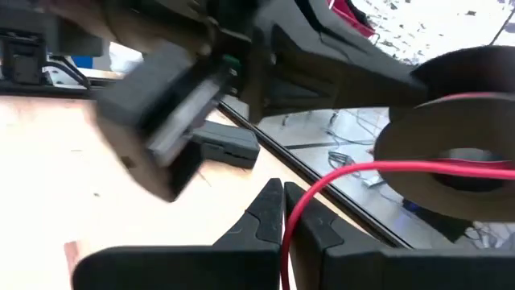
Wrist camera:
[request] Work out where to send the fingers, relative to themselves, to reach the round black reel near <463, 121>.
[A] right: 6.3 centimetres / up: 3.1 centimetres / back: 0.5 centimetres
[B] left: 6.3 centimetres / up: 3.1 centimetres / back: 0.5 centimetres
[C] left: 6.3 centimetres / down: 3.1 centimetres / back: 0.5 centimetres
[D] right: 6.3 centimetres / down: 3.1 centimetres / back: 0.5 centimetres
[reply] [A] right: 6.3 centimetres / up: 3.1 centimetres / back: 0.5 centimetres
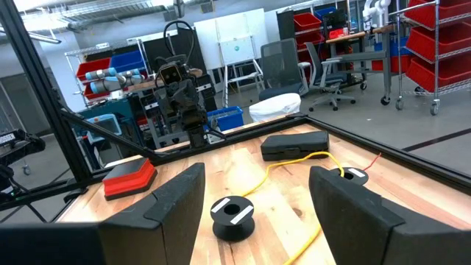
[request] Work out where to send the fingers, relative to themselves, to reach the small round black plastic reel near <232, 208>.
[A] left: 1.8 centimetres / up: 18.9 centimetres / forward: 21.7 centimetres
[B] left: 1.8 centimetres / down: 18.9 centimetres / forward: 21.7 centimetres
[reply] [B] left: 1.8 centimetres / down: 18.9 centimetres / forward: 21.7 centimetres
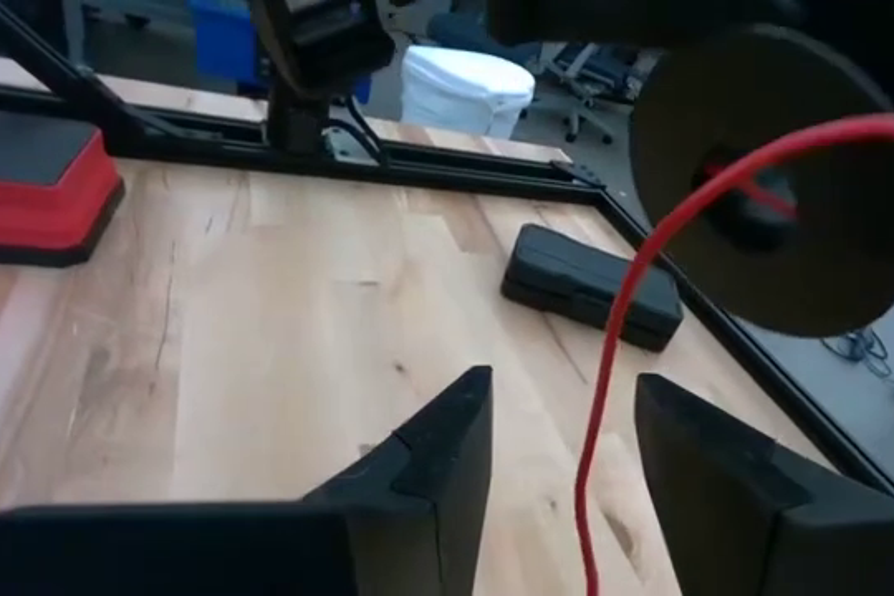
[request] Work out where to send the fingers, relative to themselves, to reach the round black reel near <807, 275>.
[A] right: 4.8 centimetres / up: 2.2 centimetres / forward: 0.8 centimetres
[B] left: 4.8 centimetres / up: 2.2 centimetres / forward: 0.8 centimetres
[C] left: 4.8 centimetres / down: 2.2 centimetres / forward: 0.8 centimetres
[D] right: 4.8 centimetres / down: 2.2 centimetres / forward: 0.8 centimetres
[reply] [A] right: 4.8 centimetres / up: 2.2 centimetres / forward: 0.8 centimetres
